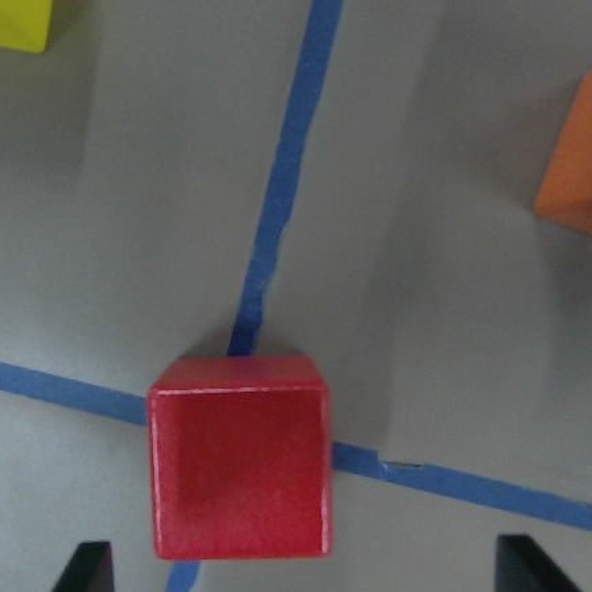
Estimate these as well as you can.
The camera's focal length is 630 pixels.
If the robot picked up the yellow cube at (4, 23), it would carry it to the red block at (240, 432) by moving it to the right in the frame.
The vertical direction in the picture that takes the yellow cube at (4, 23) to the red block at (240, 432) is down.
